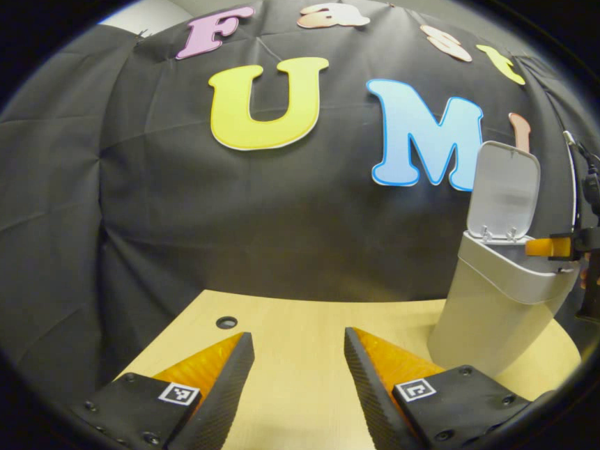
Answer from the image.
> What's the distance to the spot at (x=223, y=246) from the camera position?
around 0.598 m
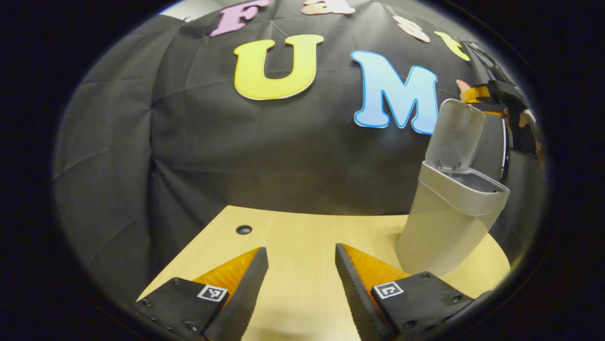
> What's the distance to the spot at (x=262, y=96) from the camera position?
around 0.514 m
